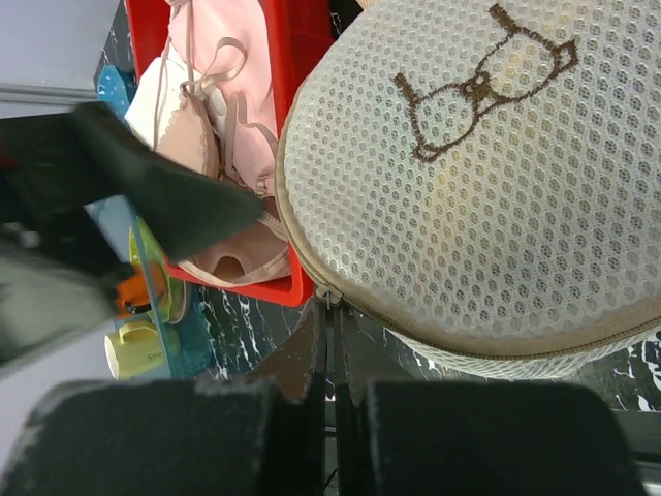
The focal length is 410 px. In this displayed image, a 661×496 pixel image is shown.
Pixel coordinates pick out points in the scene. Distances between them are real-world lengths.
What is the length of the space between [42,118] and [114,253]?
0.08 m

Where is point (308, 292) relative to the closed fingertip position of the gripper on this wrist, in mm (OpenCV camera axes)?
(-20, 14, 182)

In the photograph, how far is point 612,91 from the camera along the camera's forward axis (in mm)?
108

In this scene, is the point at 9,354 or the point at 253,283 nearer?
the point at 9,354

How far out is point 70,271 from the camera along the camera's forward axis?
11.7 cm

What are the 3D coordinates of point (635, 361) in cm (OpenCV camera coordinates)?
(17.7, 6.4, 23.5)

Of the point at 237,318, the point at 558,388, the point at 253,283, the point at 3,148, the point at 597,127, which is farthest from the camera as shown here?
the point at 237,318

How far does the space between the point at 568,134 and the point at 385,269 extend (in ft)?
0.21

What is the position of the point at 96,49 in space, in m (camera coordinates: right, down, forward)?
(-0.477, -0.407, 0.801)

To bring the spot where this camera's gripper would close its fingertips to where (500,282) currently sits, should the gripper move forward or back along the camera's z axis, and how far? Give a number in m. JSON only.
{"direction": "back", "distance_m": 0.037}

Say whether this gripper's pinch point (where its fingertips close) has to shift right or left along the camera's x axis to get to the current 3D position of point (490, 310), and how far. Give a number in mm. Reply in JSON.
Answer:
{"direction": "right", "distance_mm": 45}

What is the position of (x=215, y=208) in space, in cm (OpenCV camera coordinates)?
(-6.0, -2.2, 20.3)

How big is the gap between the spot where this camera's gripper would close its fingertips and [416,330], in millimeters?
40

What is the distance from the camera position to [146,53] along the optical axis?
48.9 cm

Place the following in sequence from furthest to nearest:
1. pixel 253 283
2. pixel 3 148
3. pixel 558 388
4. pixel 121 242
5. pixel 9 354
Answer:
pixel 121 242, pixel 253 283, pixel 3 148, pixel 9 354, pixel 558 388

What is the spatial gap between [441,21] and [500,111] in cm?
4.4

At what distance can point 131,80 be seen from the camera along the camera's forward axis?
70.4 centimetres

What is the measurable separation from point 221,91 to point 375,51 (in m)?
0.26

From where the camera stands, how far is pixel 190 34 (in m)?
0.37

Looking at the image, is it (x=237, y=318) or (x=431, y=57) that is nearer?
(x=431, y=57)

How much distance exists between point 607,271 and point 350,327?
0.223 feet

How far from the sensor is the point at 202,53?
0.36m

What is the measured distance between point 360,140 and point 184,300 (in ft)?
1.95

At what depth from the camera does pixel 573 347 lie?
0.339ft

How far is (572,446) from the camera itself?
0.03m

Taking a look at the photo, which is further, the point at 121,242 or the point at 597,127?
the point at 121,242

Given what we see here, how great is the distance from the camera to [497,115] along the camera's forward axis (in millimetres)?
120
